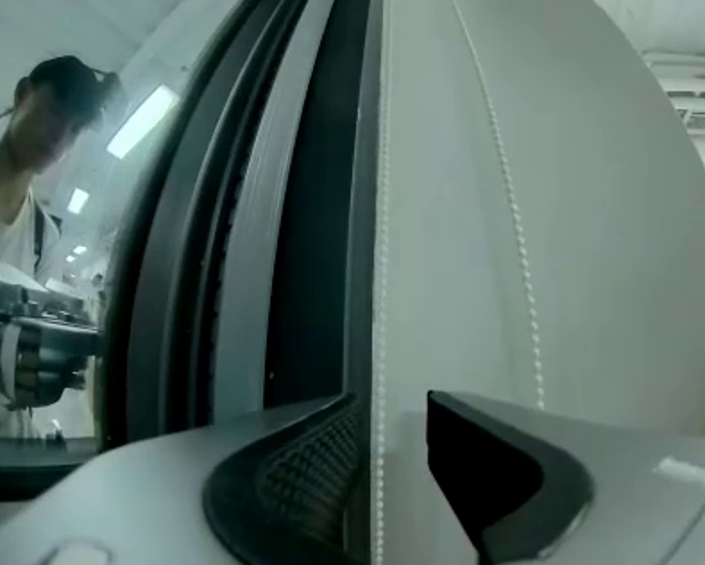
how far away is the spot at pixel (342, 33) from the camera in this shot
Use meters. Digits only. 0.209
How far off is the spot at pixel (249, 326) from whoever took this picture, in meters? Digits only. 0.131
Please compare the spot at pixel (339, 25) and the spot at pixel (299, 362) and say which is nearer to the camera. spot at pixel (299, 362)
how far is it the spot at pixel (339, 25) to the spot at pixel (201, 406)
Use meters. Digits only. 0.343
What depth does the camera see the spot at pixel (199, 131) at, in meters? Digits only. 0.160
The spot at pixel (201, 406) is less than 0.051 m from camera, true? no
